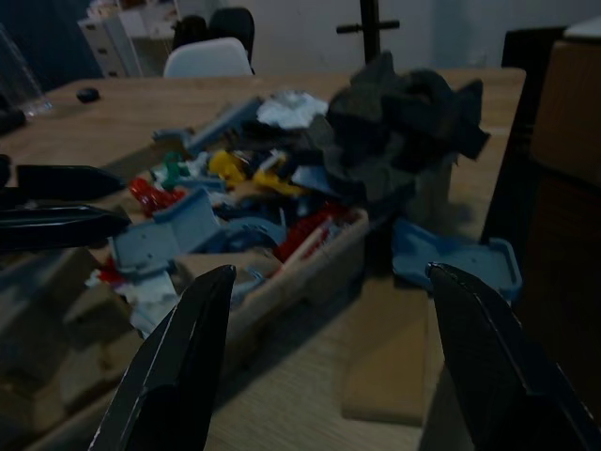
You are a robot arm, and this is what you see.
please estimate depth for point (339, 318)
About 22.7 centimeters.
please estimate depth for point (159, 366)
About 6.7 centimeters.
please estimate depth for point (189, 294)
About 8.6 centimeters.
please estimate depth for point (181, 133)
About 39.6 centimeters.
